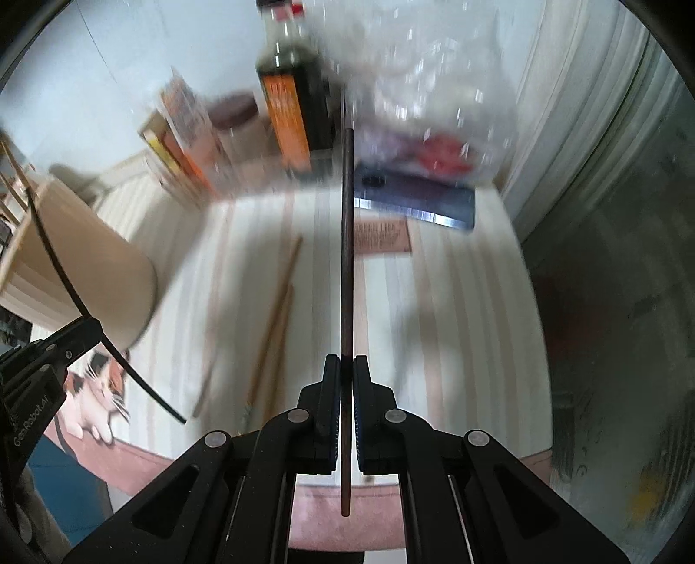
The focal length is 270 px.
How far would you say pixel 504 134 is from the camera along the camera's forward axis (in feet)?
0.731

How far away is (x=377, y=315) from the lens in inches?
10.69

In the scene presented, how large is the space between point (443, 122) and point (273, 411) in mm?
333

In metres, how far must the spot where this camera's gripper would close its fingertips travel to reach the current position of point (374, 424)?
0.053

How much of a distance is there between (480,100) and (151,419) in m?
0.499

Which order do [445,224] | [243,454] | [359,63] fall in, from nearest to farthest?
[243,454] → [359,63] → [445,224]

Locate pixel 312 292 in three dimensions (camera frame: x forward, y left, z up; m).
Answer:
(0.284, 0.039, -0.001)

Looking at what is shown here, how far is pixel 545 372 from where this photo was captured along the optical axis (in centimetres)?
23.5

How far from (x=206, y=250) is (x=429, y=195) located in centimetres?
29.5

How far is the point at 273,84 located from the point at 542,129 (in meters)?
0.370

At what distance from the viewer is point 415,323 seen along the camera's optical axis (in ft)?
0.873

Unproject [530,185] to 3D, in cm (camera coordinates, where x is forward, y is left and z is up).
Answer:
(36.1, -31.0, 18.2)

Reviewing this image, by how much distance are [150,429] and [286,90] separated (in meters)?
0.405

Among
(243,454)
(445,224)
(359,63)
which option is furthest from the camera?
(445,224)

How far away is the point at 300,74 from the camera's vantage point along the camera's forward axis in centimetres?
19.8

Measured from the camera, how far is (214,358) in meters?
0.258

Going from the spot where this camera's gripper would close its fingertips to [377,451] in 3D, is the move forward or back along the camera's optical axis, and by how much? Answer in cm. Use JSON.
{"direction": "back", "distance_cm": 6.2}

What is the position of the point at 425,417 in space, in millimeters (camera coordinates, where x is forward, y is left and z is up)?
(228, -71, -118)

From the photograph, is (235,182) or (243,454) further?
(235,182)

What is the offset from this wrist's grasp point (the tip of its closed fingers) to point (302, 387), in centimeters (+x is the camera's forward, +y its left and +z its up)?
(11.6, 4.6, -5.5)

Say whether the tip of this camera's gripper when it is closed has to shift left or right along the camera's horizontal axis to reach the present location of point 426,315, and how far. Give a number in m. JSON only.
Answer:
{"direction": "right", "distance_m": 0.078}

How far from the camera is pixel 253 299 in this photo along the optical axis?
0.927ft

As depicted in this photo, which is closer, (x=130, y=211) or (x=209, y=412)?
(x=209, y=412)

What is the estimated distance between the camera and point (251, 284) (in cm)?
29.0

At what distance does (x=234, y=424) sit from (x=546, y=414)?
0.332m

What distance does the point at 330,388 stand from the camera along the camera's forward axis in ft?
0.307

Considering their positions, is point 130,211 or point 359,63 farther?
point 130,211
